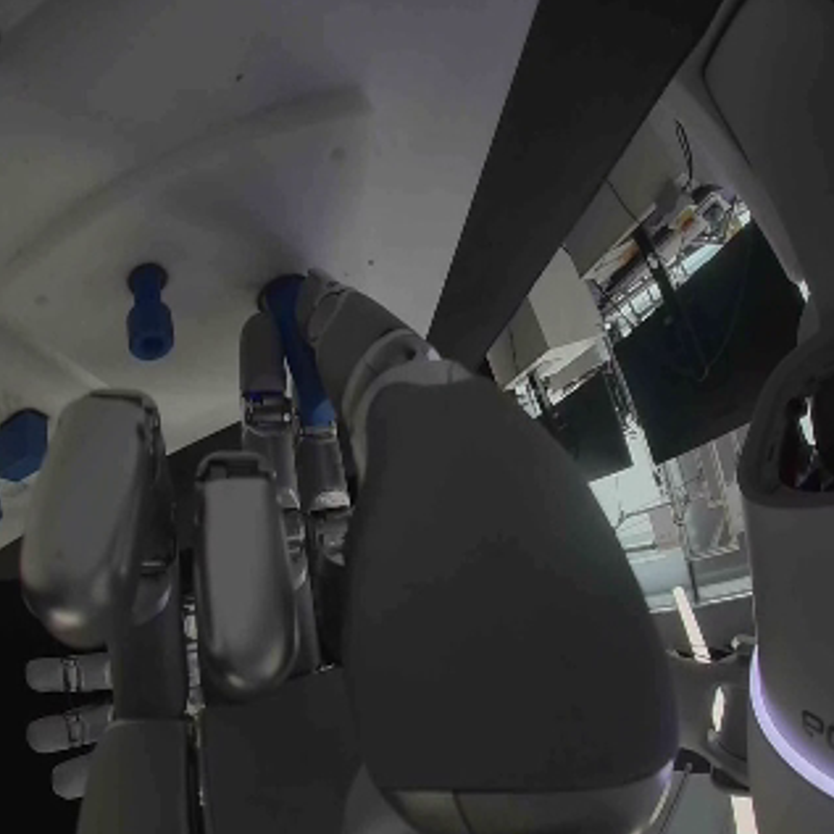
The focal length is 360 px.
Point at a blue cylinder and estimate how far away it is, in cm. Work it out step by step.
Position in the image: (148, 319)
Edge pixels: (149, 264), (149, 359)
Span in pixels = 359 - 264 = 95 px
Real span ≈ 2.3 cm
Distance from the camera = focal length · real span / span in pixels = 360 · 2.3 / 95 = 8.7 cm
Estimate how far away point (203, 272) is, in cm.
10.0
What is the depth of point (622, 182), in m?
0.70
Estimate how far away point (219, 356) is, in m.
0.14
